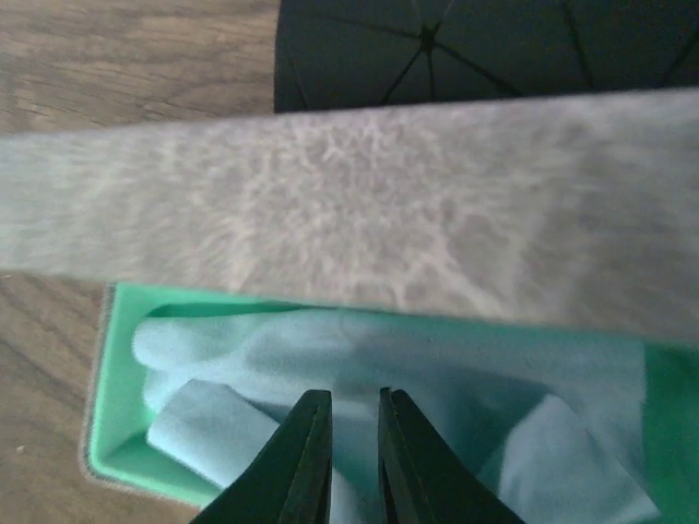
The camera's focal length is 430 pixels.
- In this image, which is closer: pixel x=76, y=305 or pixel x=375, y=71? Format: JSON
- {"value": "pixel x=375, y=71"}
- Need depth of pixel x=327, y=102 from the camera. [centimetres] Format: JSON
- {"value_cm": 9.3}
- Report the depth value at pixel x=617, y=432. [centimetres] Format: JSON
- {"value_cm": 8.5}
